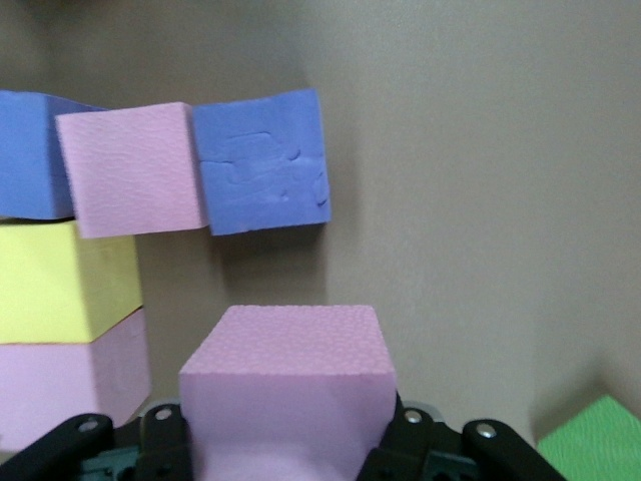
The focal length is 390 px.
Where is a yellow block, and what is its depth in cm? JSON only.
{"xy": [61, 281], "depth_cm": 19.6}
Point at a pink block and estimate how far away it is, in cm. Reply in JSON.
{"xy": [69, 375], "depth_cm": 20.6}
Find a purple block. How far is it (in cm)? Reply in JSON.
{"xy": [259, 159], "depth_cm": 18.3}
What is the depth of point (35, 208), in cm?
18.8
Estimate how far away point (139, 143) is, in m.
0.179
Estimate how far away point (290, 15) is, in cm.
22.3
